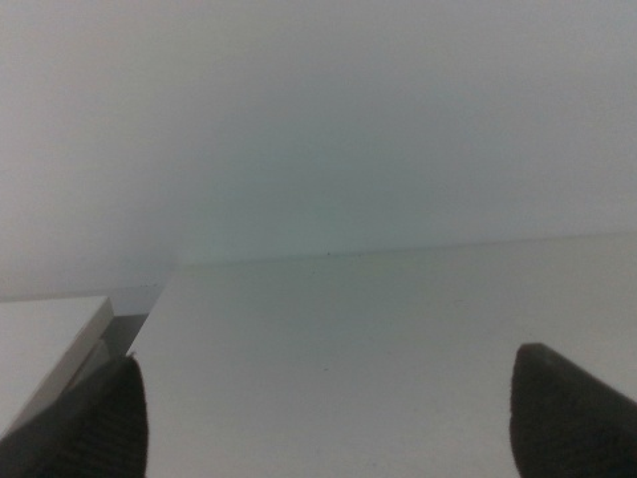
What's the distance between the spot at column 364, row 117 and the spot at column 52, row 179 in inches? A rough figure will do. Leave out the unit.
13
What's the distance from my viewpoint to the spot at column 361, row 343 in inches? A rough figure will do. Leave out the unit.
20
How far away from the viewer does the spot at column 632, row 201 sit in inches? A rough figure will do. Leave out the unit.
25
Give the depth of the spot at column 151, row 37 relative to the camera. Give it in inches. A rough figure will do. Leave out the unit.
23
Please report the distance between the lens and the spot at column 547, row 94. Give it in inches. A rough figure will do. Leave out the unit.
23
